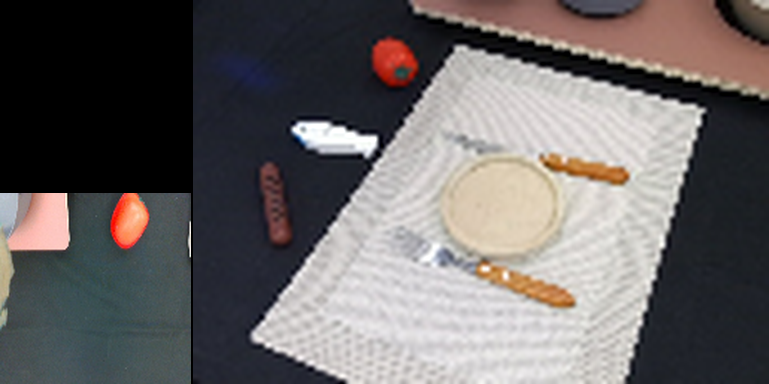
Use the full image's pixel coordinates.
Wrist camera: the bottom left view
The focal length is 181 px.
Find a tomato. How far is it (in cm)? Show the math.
Location: (128, 220)
Endpoints: (114, 213), (145, 228)
Size in the image = sqrt((145 - 114)**2 + (228 - 213)**2) = 34 px
Physical size ~ 5.1 cm
Depth = focal length * physical size / size in the image = 181 * 5.1 / 34 = 27.1 cm
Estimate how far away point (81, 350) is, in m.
0.390
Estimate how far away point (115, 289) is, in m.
0.351
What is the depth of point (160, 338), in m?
0.392
